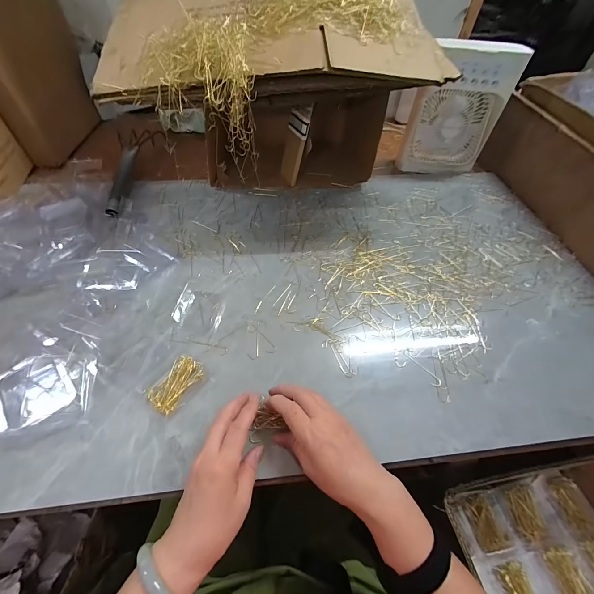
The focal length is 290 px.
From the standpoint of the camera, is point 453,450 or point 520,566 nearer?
point 453,450

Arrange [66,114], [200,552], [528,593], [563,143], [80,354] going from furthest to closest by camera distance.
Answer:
[66,114], [563,143], [528,593], [80,354], [200,552]

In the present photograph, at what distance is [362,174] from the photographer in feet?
2.172

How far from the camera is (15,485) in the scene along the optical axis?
1.031ft

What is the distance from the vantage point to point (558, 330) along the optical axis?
477 millimetres

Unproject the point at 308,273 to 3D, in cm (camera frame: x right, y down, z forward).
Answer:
(2.1, -4.0, 51.3)

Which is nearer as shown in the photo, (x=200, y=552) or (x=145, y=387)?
(x=200, y=552)

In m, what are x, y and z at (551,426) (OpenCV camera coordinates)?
(0.329, 0.168, 0.380)

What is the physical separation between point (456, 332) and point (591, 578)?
435mm

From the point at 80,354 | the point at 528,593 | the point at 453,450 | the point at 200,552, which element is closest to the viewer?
the point at 200,552

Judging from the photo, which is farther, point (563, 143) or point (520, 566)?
point (563, 143)

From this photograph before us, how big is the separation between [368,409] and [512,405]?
0.197 m

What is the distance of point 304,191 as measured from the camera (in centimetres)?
66.9

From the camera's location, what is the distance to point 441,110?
69.4cm

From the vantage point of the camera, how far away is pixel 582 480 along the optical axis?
52.3cm

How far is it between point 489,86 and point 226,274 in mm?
674

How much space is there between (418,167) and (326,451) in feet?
2.437

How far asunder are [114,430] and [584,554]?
2.422ft

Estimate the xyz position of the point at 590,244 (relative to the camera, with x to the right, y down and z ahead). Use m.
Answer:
(0.649, -0.116, 0.650)

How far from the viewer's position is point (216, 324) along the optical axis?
0.442 meters

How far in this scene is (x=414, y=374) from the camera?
41.0 cm

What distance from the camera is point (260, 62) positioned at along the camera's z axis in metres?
0.414

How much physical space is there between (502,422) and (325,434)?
0.813 ft
